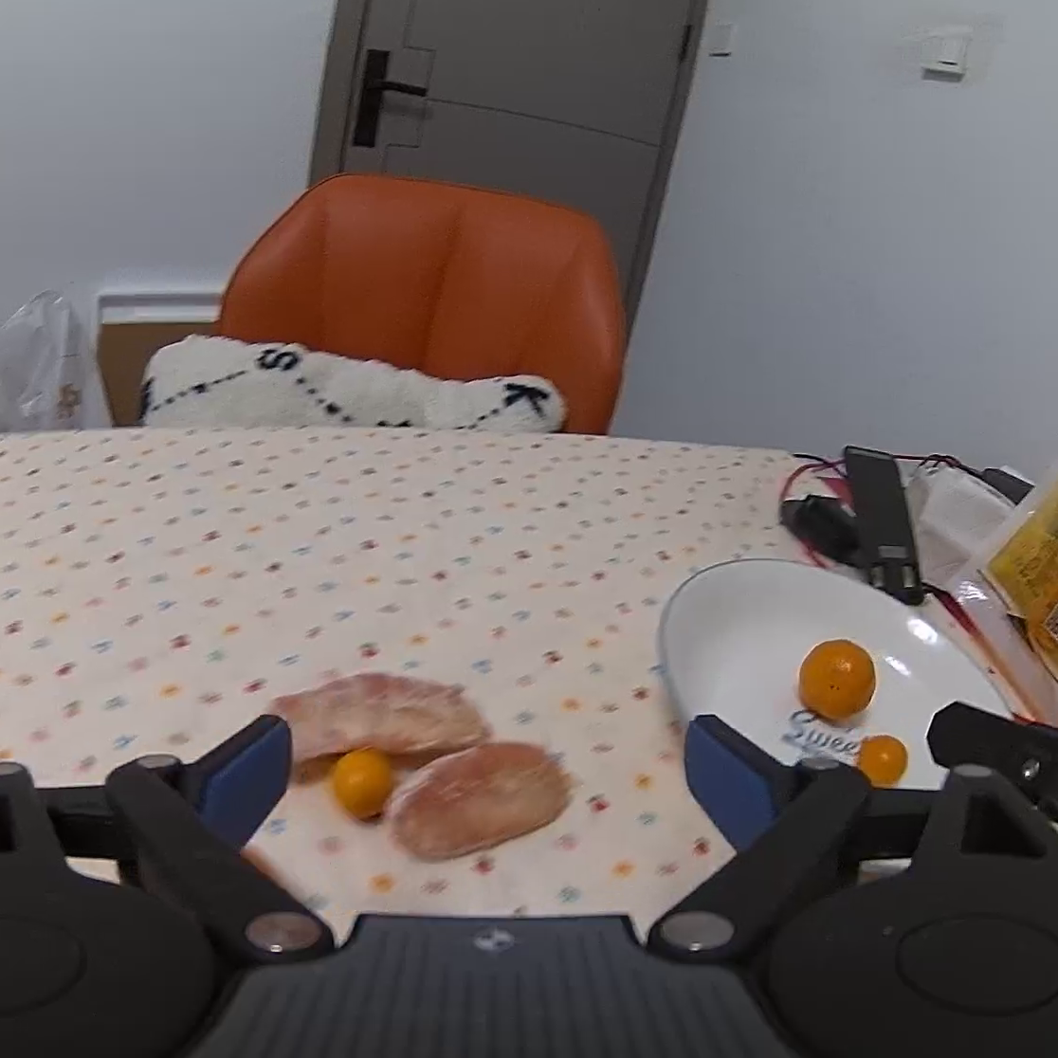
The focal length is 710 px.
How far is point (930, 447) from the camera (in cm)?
96.2
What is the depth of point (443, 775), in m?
0.24
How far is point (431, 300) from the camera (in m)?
0.81
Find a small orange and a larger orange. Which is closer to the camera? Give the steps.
Small orange: pixel (362, 783), depth ≈ 23.9 cm
Larger orange: pixel (836, 679), depth ≈ 30.4 cm
Depths: 23.9 < 30.4
Closer: small orange
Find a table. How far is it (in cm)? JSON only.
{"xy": [120, 570], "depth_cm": 33.4}
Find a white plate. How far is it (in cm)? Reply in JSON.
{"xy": [727, 627], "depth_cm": 35.0}
